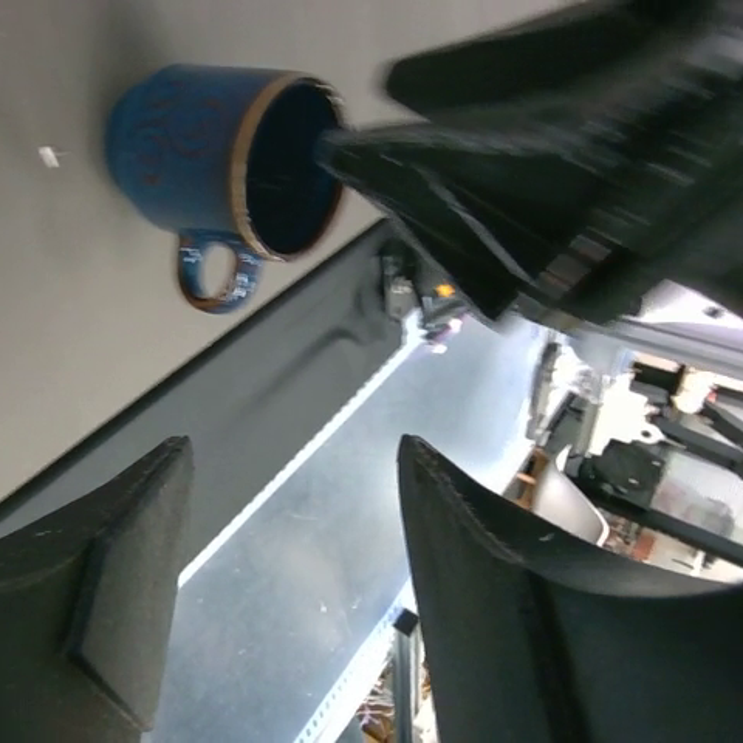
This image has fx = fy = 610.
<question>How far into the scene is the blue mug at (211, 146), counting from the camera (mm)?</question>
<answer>193</answer>
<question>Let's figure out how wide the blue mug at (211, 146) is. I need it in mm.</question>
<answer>83</answer>
